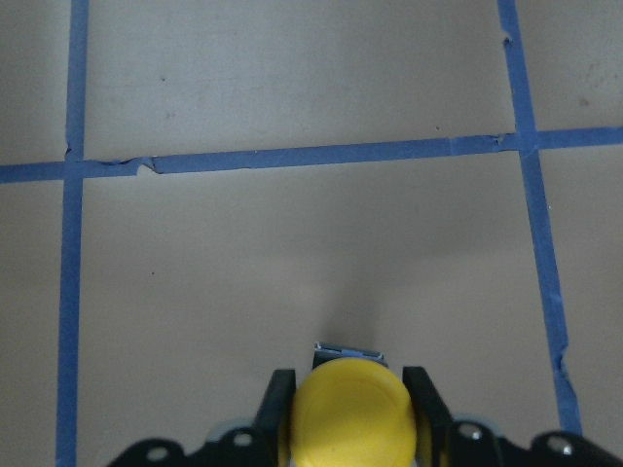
Compute the depth of the surface at x=395, y=416 in camera coordinates. Answer in mm.
135 mm.
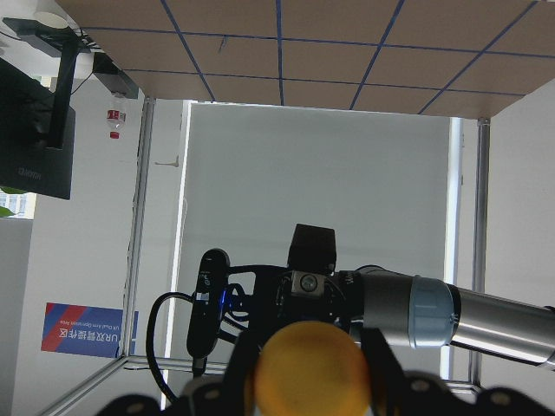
Compute the depth of the surface at x=360, y=320 in camera coordinates. Answer in mm.
393 mm.
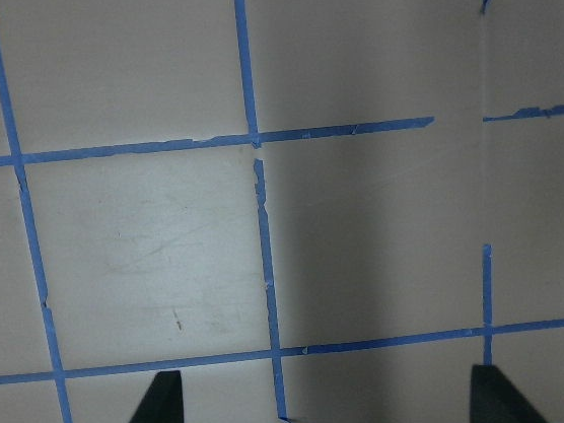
Compute the depth of the surface at x=328, y=95 in camera coordinates. Answer in mm.
475 mm.
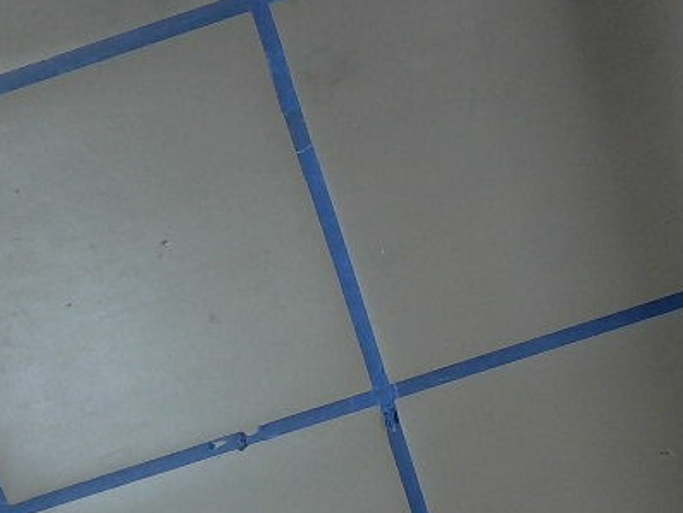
Compute the depth of the surface at x=482, y=74 in camera coordinates. Answer in mm.
449 mm.
